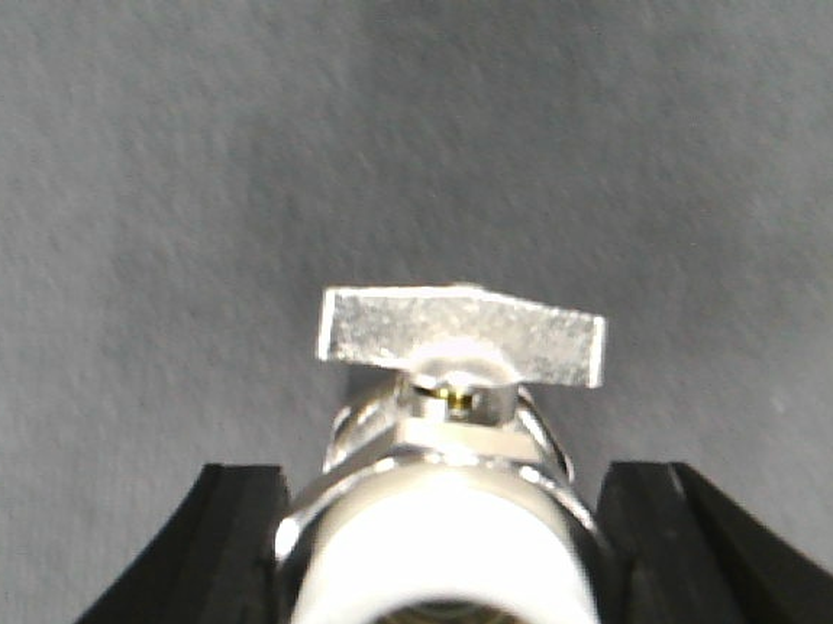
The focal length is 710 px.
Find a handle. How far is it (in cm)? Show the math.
Location: (462, 338)
Endpoints: (319, 323), (605, 348)
Apparent span = √((605 − 319)² + (348 − 323)²) = 287 px
Physical span ≈ 5.0 cm
Distance = focal length × physical span ÷ apparent span = 710 × 5.0 ÷ 287 = 12.4 cm
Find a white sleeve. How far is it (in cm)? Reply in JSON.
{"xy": [445, 572], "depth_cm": 8.7}
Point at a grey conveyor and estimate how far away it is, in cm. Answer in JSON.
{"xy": [200, 174], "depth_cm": 17.7}
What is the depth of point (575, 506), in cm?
10.0
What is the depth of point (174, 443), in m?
0.189
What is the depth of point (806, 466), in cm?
18.5
